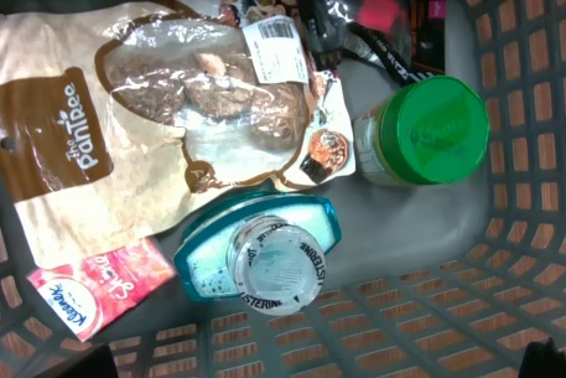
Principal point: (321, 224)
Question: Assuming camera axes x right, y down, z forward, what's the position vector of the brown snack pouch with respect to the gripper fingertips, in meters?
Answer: -0.139, -0.093, 0.143

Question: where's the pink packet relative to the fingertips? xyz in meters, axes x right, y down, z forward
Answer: -0.137, 0.005, 0.154

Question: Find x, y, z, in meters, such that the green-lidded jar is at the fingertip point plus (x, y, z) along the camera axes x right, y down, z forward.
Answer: 0.065, -0.091, 0.147

